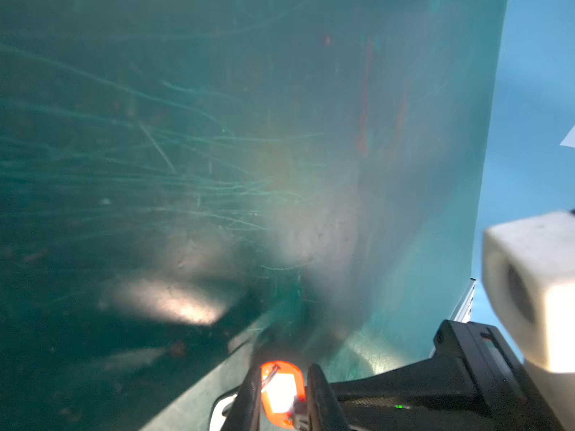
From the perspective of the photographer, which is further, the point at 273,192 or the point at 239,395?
the point at 273,192

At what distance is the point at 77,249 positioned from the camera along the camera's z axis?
0.200ft

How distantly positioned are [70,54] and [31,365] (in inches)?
2.79

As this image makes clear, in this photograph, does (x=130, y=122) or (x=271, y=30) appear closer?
(x=130, y=122)

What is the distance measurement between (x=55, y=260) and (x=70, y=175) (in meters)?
0.020

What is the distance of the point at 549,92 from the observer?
1.118ft

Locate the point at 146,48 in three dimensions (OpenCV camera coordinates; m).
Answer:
(-0.038, -0.041, 0.068)

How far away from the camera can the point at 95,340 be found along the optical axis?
65 millimetres

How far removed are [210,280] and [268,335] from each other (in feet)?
0.144

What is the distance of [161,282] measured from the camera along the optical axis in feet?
0.249

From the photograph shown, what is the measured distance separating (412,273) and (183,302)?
0.223 metres

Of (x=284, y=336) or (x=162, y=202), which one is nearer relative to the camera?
(x=162, y=202)

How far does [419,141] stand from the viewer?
0.200m

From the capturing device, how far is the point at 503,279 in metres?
0.070

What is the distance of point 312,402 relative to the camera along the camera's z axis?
0.065 metres

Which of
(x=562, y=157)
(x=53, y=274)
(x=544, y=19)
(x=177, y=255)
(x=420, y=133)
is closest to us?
(x=53, y=274)

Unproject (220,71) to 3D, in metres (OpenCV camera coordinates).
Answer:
(-0.022, -0.043, 0.083)

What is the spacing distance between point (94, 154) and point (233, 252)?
5.0 cm

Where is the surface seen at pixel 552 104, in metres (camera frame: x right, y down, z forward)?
(0.354, -0.137, 0.343)

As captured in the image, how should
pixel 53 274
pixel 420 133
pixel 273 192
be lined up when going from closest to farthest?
pixel 53 274 → pixel 273 192 → pixel 420 133

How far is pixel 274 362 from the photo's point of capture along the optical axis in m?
0.113

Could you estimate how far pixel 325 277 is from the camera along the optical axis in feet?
0.449

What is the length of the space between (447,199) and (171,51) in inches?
11.82
